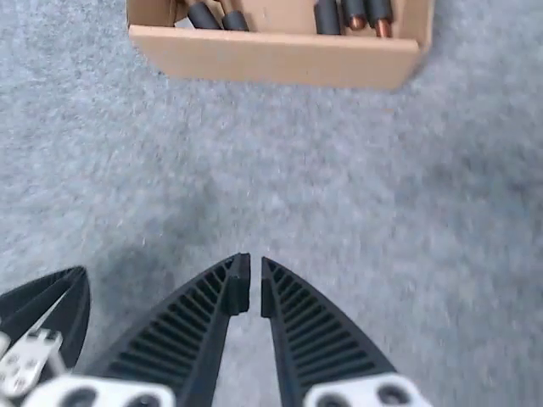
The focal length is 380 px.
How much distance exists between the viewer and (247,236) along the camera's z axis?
297mm

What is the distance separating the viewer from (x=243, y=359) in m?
0.290

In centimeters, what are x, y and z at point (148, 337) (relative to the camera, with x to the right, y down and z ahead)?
(-3.1, 3.1, 9.1)

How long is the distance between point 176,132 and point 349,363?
26.3 centimetres

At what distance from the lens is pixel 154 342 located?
0.090 metres

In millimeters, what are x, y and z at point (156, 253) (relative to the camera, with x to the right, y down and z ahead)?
(-97, 39, 303)

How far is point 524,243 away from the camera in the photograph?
276 millimetres

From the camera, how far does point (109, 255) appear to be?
307 millimetres

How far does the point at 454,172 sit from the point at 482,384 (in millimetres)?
153

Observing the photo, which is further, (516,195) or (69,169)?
(69,169)

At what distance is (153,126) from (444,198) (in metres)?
0.234

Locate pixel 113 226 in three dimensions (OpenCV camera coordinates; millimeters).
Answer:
(-134, 19, 309)

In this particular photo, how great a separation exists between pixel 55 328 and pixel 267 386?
0.151 metres

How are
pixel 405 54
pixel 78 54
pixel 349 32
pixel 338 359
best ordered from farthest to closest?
pixel 78 54, pixel 349 32, pixel 405 54, pixel 338 359

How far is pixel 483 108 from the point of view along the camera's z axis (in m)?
0.287

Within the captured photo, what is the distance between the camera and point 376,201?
0.948 ft

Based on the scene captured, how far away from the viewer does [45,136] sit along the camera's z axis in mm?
320

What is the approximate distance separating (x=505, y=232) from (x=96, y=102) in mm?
335

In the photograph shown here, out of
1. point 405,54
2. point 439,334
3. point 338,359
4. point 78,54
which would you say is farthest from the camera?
point 78,54

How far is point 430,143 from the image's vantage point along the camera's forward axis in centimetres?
28.9

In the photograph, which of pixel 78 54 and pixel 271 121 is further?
pixel 78 54

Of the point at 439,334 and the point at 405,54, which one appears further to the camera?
the point at 439,334

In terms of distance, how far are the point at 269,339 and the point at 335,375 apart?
0.714 ft
